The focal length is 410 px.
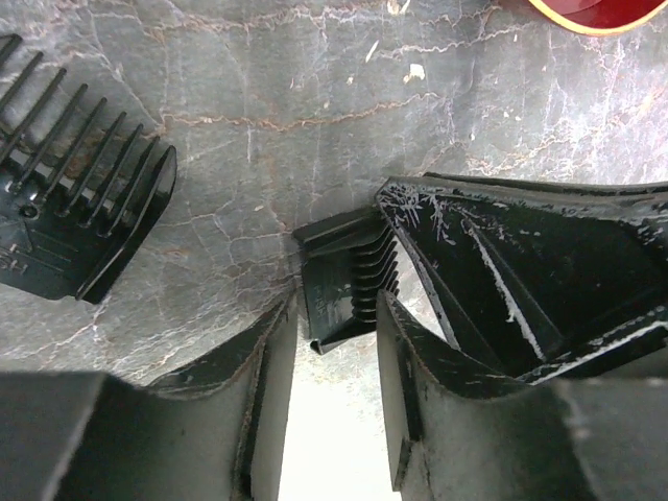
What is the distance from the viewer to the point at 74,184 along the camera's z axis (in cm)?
9.2

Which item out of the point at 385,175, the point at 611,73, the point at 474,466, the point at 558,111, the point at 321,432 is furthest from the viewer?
the point at 611,73

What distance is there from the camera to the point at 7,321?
102 millimetres

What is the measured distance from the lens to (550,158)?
0.231 meters

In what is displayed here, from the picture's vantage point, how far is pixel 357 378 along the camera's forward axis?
0.188m

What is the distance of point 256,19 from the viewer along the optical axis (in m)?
0.115

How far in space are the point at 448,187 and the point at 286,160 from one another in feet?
0.173

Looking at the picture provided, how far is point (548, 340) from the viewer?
108 millimetres

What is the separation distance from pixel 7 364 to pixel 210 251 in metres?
0.059

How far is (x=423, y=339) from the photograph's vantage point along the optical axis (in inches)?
3.90

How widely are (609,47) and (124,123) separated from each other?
0.261 m

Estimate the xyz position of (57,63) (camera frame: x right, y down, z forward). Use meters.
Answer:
(-0.065, -0.043, 0.093)

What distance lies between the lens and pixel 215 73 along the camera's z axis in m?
0.113

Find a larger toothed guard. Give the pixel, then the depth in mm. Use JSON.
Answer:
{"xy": [78, 219], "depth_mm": 93}

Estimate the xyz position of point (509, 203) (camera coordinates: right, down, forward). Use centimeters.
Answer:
(4.8, -1.4, 11.4)

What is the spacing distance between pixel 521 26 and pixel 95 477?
218 mm

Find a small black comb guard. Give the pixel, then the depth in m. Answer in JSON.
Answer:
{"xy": [350, 284], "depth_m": 0.162}

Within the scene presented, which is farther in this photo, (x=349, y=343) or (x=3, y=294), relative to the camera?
(x=349, y=343)

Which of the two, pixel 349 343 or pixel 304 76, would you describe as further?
pixel 349 343
